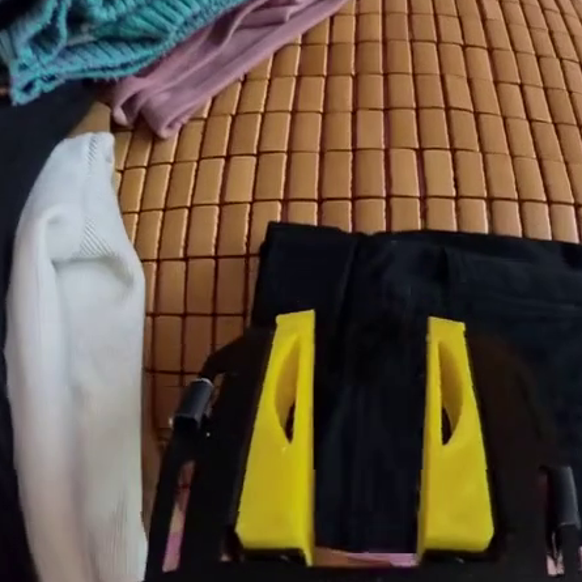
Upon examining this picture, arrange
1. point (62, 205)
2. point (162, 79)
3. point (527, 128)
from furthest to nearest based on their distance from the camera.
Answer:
point (162, 79) > point (527, 128) > point (62, 205)

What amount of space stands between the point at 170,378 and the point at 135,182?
8.01 inches

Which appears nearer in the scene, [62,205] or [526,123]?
[62,205]

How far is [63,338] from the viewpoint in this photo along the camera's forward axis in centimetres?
20.3

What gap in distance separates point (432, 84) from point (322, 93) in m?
0.115

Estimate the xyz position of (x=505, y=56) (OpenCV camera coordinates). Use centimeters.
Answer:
(22.9, -27.8, 32.6)

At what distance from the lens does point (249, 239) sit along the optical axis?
1.083 ft

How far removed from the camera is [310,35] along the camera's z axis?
14.76 inches

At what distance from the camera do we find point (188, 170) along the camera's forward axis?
35.9cm

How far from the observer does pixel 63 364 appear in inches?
7.91

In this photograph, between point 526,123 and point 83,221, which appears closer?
point 83,221

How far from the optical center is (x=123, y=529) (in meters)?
0.208

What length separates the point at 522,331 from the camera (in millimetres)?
244

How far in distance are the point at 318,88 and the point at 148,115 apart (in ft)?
0.595

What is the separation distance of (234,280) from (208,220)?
6.5 cm

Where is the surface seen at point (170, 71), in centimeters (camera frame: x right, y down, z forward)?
(-14.4, -24.2, 36.9)

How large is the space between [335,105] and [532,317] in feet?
0.904

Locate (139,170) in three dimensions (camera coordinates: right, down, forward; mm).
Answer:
(-165, -127, 373)

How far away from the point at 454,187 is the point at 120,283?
0.925 ft

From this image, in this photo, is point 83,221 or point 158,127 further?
point 158,127

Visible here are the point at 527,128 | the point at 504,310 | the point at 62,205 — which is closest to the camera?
the point at 62,205

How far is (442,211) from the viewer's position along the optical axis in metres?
0.300

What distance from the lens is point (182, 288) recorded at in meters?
0.336
